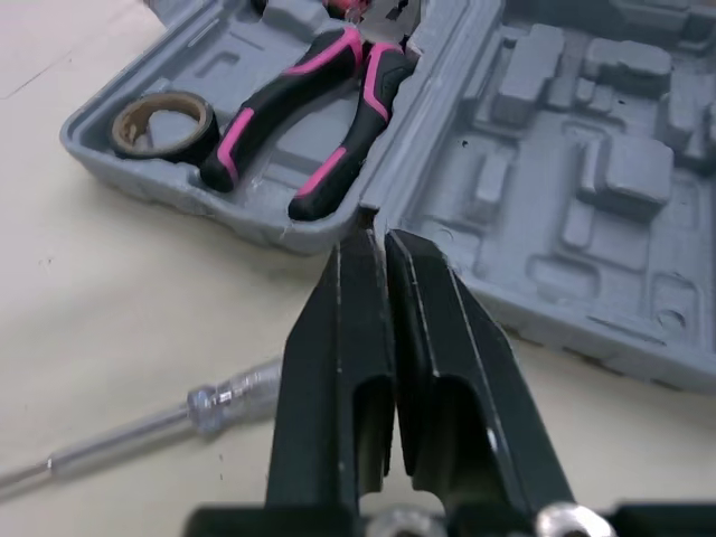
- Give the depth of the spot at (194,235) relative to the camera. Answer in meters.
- around 0.18 m
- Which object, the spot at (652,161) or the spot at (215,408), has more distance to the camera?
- the spot at (652,161)
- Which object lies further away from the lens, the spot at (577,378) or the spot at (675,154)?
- the spot at (675,154)
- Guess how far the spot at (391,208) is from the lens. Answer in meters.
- around 0.15 m
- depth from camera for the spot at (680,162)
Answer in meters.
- around 0.18 m
